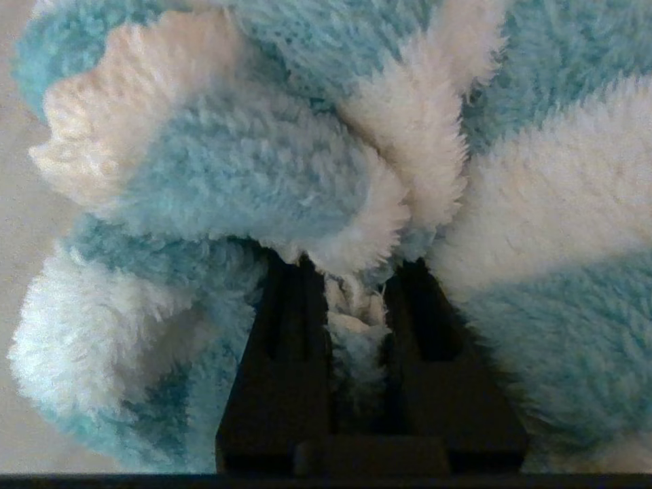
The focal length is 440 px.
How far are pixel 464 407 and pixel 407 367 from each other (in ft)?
0.038

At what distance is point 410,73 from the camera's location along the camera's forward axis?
84mm

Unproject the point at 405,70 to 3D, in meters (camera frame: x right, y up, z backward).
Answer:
(0.015, 0.033, -0.084)

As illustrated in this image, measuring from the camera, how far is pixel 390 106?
0.086 meters

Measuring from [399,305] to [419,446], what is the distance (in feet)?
0.110

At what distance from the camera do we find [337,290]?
9.6 centimetres

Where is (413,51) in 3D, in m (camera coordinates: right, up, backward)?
(0.017, 0.037, -0.084)

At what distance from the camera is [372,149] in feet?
0.292

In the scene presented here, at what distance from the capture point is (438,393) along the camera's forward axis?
73 mm

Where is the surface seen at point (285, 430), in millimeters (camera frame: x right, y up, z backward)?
(-6, -29, -67)

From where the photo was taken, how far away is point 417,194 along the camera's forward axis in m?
0.092

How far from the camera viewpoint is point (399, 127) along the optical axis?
0.087 m

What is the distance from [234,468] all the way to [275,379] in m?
0.015

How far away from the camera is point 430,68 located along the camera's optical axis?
0.277 ft

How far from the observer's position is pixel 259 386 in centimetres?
7.3
